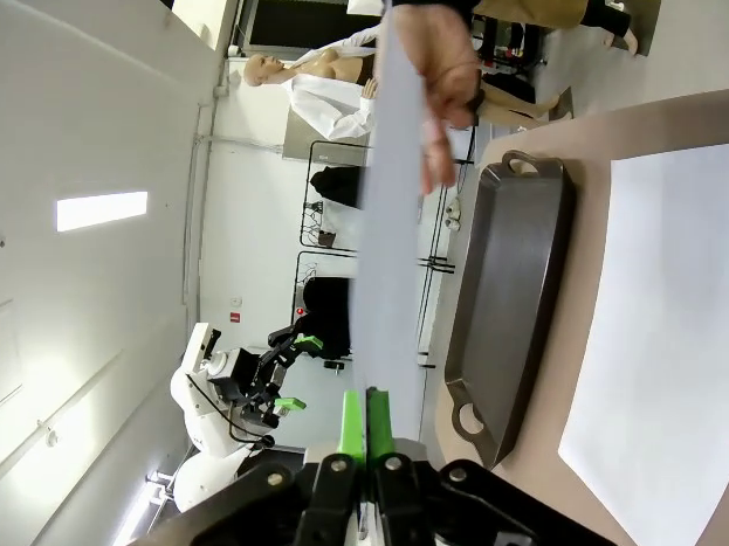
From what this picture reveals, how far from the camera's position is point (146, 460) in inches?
131.46

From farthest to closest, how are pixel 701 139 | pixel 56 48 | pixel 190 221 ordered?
pixel 190 221 > pixel 56 48 > pixel 701 139

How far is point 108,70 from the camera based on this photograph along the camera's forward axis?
2.141 m

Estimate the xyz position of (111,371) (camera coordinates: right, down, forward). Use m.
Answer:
(-1.882, 0.714, 2.693)

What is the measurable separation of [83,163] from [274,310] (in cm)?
268.9

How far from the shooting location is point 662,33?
1.168 meters

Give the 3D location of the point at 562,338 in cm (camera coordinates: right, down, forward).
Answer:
(21.3, 6.9, 41.8)

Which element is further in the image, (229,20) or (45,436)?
(229,20)

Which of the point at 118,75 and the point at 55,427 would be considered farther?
the point at 118,75

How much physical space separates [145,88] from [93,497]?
3.077 m

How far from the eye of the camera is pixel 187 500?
0.765m

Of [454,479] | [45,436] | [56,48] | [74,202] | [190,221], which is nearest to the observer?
[454,479]

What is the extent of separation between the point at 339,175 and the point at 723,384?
12.651ft

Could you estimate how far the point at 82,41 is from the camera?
177.6 centimetres

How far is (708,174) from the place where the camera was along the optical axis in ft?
0.727

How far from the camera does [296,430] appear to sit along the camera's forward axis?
15.852 ft

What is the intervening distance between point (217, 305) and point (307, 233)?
1326mm

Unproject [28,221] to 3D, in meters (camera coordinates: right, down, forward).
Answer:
(-1.748, -0.288, 1.696)

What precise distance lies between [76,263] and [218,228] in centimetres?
216.3

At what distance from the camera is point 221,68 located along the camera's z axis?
4.022m

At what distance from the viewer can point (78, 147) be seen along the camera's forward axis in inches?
80.91

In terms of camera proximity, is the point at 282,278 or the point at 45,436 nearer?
the point at 45,436

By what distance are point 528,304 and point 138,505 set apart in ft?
13.131
